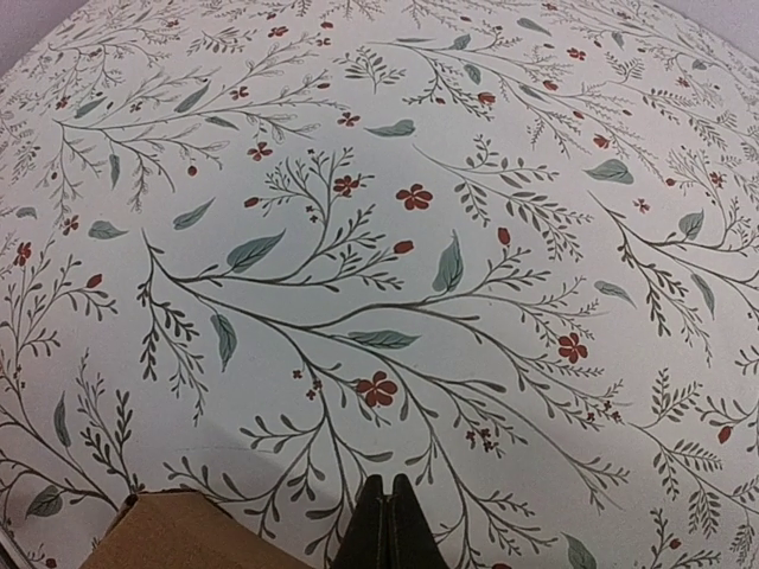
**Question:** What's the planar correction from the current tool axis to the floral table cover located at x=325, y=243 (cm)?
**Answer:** left by 2.7 cm; up by 2.4 cm

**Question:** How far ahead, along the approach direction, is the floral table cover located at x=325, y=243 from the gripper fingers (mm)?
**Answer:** around 117 mm

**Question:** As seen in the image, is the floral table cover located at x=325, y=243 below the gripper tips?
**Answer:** no

